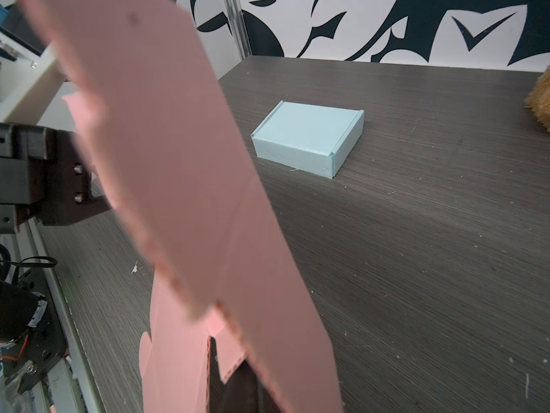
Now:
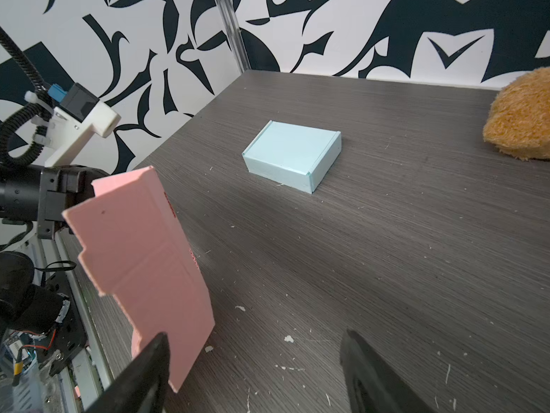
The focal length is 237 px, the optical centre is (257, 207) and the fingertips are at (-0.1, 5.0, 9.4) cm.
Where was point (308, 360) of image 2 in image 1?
[346, 371]
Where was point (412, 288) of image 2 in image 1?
[465, 282]
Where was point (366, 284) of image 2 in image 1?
[408, 278]
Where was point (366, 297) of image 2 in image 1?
[410, 294]
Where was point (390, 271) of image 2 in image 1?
[435, 263]
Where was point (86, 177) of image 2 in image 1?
[58, 138]
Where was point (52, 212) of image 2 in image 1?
[8, 191]
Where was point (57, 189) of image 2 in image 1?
[13, 155]
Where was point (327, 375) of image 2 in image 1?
[373, 389]
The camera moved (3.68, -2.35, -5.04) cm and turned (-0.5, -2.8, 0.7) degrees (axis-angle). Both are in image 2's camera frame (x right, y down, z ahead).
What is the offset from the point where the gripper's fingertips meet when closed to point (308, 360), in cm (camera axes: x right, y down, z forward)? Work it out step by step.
Match in image 1: (346, 371)
Lens distortion: small
With the camera's turn undone = (346, 371) rotated by (0.5, 2.8, -0.7) degrees = (361, 370)
Shift in x = 361 - 308 = 53 px
Pixels from centre = 361 - 257 = 104 px
Depth = (focal length × move right - pixels from centre × move ahead) / shift = (237 × 3.68 - 104 × (-5.04)) / 53 = (872.16 - (-524.16)) / 53 = 1396.32 / 53 = 26.3 cm
Right of the camera ≈ 5.7 cm
Down from the camera ≈ 15.9 cm
Offset = (right, down, depth) - fingertips = (5.7, 15.9, 26.3) - (-0.1, 5.0, 9.4) = (5.8, 10.9, 16.9) cm
Would the fingertips close on that exact spot? no
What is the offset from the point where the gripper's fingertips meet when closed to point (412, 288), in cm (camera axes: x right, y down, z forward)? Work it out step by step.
Match in image 1: (465, 282)
Lens distortion: small
With the camera's turn undone = (465, 282) rotated by (0.5, 2.8, -0.7) degrees = (487, 280)
Shift in x = 487 - 412 = 75 px
Pixels from centre = 487 - 257 = 230 px
Depth = (focal length × move right - pixels from centre × move ahead) / shift = (237 × 3.68 - 230 × (-5.04)) / 75 = (872.16 - (-1159.2)) / 75 = 2031.36 / 75 = 27.1 cm
Right of the camera ≈ 17.9 cm
Down from the camera ≈ 8.7 cm
Offset = (right, down, depth) - fingertips = (17.9, 8.7, 27.1) - (-0.1, 5.0, 9.4) = (18.0, 3.7, 17.7) cm
Would the fingertips close on that exact spot? no
